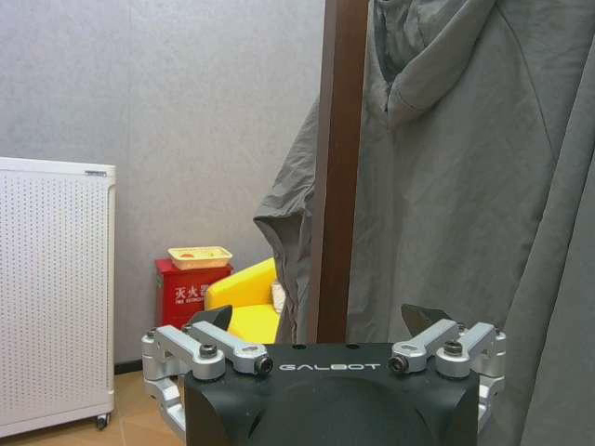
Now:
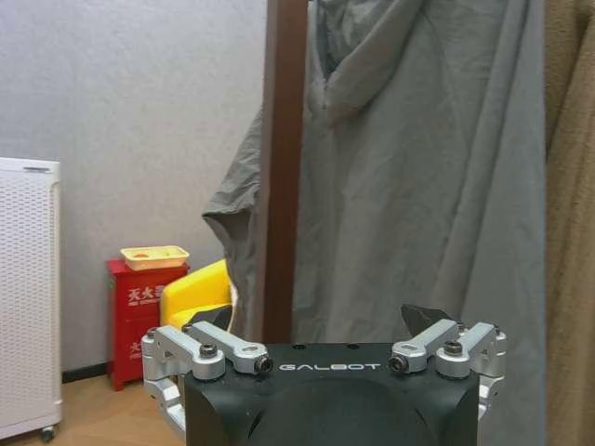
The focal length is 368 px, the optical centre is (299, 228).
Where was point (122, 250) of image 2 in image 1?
[169, 250]
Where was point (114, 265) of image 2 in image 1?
[162, 264]
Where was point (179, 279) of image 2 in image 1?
[223, 279]
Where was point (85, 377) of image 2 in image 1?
[134, 371]
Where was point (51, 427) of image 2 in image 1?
[105, 416]
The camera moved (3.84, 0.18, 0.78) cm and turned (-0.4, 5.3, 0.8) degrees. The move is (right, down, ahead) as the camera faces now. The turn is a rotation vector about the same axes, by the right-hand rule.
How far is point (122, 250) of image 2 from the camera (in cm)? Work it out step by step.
Match in image 1: (169, 250)
Lens distortion: small
With the camera's turn undone = (169, 250) rotated by (0.4, -5.3, -0.8) degrees = (130, 250)
Shift in x = 130 - 122 = 8 px, too small to triangulate
Depth ≈ 174.1 cm
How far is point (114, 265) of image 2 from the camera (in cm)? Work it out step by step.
Match in image 1: (162, 264)
Lens distortion: small
With the camera's turn undone = (162, 264) rotated by (0.4, -5.3, -0.8) degrees = (122, 265)
Shift in x = 122 - 114 = 8 px, too small to triangulate
Depth ≈ 168.0 cm
